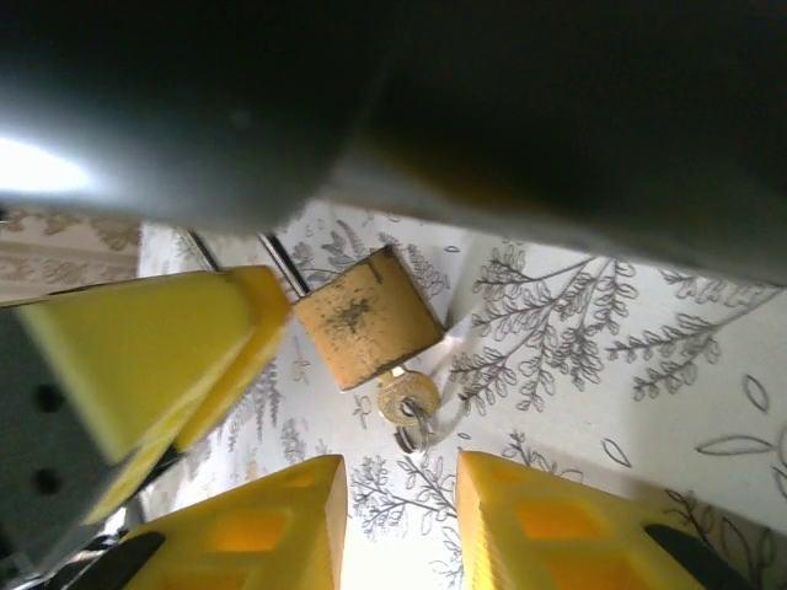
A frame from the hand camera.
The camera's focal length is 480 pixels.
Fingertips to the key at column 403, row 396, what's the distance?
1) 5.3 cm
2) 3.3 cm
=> 2
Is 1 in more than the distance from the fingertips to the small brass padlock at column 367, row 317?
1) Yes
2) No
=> 2
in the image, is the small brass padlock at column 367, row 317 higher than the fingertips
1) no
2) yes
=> 2
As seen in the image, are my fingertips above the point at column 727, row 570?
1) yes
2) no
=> 1
